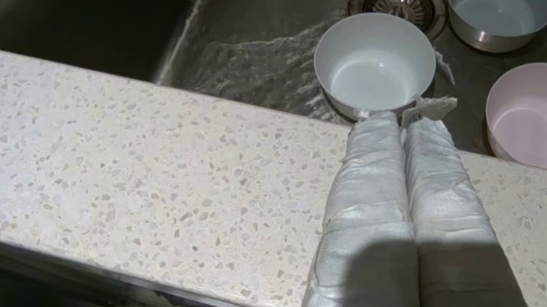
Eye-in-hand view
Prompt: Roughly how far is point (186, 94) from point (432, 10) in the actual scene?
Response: Roughly 40.2 cm.

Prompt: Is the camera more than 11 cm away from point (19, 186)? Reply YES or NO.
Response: YES.

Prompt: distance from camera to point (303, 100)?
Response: Roughly 52.7 cm.

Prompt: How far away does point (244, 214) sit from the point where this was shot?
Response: Roughly 22.8 cm.

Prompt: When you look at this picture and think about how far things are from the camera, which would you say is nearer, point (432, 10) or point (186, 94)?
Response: Point (186, 94).

